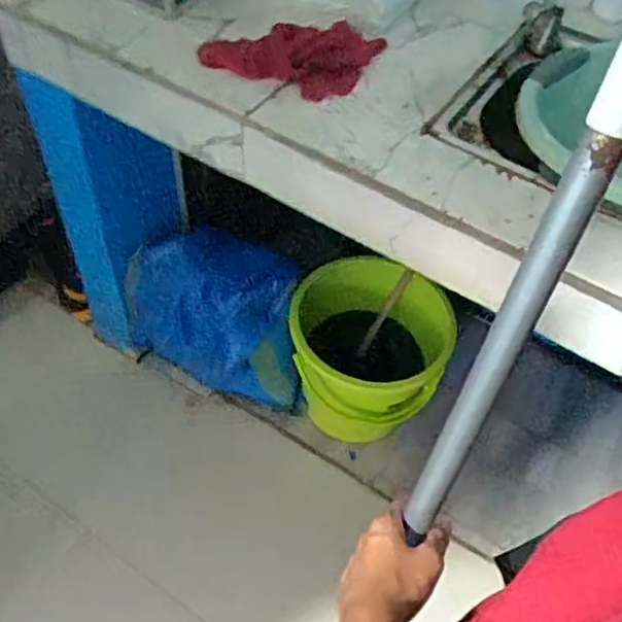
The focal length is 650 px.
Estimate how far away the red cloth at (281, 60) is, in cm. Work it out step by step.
Edge pixels: (197, 54), (386, 47)
True size: about 25.2 cm
Size in pixels = sqrt((386 - 197)^2 + (54 - 47)^2) = 189 px
Depth = focal length * true size / size in pixels = 650 * 25.2 / 189 = 86.7 cm
